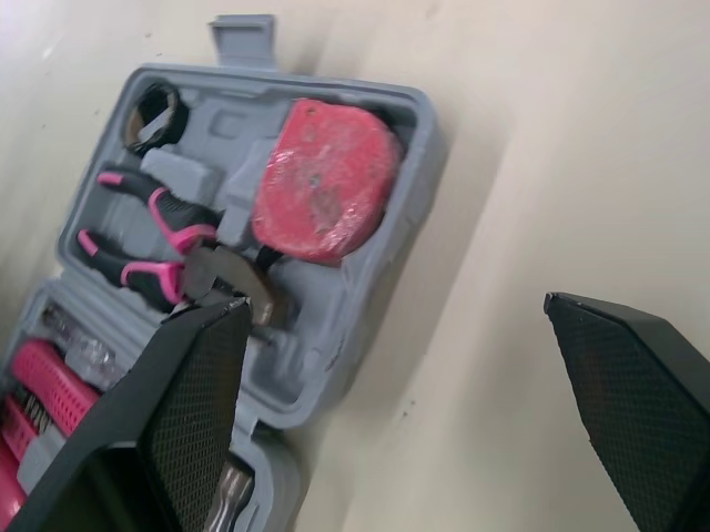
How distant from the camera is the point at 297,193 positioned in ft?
0.510

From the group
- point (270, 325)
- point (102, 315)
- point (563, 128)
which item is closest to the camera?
point (563, 128)

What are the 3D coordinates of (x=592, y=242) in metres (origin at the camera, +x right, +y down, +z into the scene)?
(0.065, -0.007, 0.119)

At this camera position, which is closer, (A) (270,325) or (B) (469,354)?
(B) (469,354)

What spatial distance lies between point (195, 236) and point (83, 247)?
0.096 metres

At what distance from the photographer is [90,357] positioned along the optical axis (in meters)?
0.218

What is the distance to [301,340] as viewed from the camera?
0.513 ft

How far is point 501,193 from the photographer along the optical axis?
135 millimetres

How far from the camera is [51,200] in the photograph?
0.315 meters

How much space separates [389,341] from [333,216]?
0.148 ft

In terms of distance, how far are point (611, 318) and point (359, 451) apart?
93 millimetres

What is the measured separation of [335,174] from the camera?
5.78 inches

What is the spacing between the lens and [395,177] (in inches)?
5.45

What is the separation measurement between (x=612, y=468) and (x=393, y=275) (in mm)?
86

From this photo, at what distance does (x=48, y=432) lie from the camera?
21.4 centimetres

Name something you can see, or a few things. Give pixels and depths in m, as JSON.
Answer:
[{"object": "tool case", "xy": [321, 355], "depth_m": 0.138}]

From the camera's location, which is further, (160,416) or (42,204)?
(42,204)

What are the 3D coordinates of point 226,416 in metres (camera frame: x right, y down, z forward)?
(-0.024, 0.028, 0.082)
